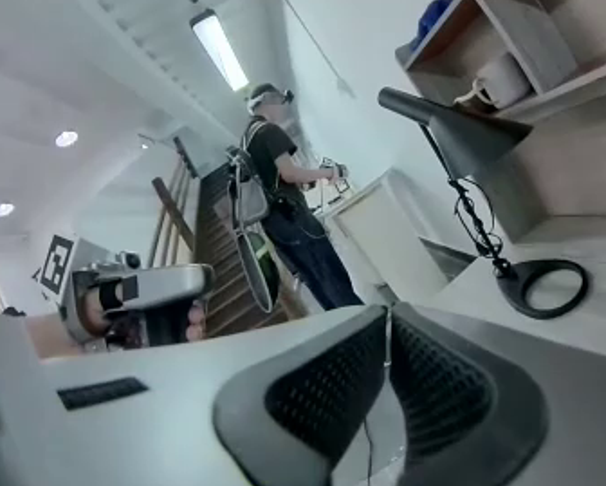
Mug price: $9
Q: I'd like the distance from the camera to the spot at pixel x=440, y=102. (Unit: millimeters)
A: 555
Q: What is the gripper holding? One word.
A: Nothing
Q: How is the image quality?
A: A bit soft and hazy, but well lit
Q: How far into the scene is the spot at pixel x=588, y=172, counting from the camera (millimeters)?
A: 354
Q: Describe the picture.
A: A tilted wide-angle view shows a person in a cap and dark clothes standing near a staircase, with a black desk lamp and a shelf holding a mug on the right, and a hand holding a device on the left.
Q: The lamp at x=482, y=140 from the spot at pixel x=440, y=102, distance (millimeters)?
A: 340
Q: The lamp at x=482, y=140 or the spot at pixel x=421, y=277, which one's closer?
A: lamp at x=482, y=140
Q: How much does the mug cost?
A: The mug costs $9.
